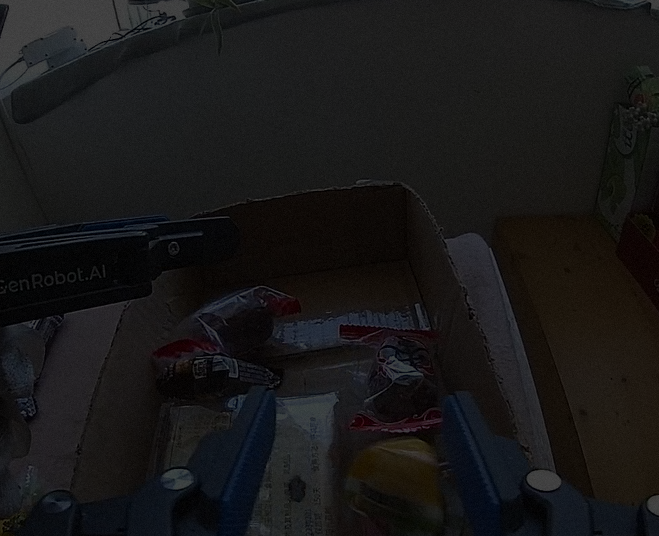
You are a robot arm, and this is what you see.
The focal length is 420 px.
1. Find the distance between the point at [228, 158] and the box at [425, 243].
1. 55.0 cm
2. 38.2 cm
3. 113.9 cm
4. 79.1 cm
1. 55.0 cm
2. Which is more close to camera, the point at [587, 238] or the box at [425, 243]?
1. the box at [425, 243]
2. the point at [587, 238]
1. the box at [425, 243]
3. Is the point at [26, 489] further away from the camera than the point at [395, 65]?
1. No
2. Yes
1. No
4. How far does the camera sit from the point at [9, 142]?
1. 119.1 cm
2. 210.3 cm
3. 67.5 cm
3. 67.5 cm
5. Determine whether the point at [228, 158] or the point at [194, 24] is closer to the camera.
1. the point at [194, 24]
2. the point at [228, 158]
1. the point at [194, 24]
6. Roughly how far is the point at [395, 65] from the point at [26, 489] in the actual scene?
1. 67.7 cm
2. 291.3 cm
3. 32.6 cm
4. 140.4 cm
1. 67.7 cm
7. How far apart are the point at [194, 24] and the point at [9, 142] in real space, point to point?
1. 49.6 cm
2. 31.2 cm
1. 49.6 cm
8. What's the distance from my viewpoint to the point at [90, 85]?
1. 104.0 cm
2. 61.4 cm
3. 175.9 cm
2. 61.4 cm
